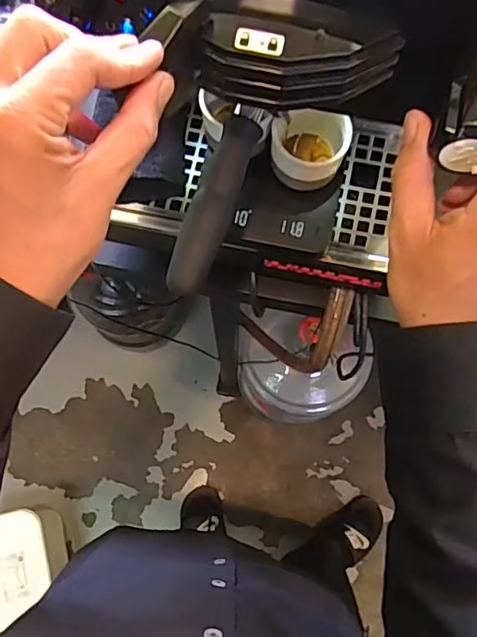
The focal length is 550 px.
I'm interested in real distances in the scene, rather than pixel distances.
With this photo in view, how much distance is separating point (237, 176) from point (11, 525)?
1.13 m

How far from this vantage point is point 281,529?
143.4cm

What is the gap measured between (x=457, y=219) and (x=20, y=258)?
0.744 ft

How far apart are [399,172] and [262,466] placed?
125.1 cm

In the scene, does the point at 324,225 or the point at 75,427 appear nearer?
the point at 324,225

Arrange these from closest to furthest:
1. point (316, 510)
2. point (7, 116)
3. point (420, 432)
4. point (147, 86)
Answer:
point (7, 116), point (147, 86), point (420, 432), point (316, 510)

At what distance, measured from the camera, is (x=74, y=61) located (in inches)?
9.37

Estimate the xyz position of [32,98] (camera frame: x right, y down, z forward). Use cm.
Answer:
(-8.5, -9.0, 23.2)

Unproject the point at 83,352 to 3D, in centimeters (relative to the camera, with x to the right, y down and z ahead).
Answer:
(-44.6, 9.9, 154.9)

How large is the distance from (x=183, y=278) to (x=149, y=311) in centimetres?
87.8

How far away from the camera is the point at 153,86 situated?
0.28 metres

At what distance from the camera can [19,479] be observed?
145.5 cm

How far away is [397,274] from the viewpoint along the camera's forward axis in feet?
1.11

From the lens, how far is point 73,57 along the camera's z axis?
0.24m

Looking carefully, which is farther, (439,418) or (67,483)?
(67,483)

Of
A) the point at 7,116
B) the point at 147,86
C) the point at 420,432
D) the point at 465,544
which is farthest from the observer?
the point at 420,432

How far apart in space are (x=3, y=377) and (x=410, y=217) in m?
0.24

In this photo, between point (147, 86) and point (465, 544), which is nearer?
point (147, 86)

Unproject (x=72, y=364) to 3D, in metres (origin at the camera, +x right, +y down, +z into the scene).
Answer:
(-0.475, 0.131, 1.541)

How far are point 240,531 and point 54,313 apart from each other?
1.30 meters

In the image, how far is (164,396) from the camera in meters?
1.54

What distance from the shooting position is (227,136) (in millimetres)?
410

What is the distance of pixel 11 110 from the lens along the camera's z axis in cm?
22.9
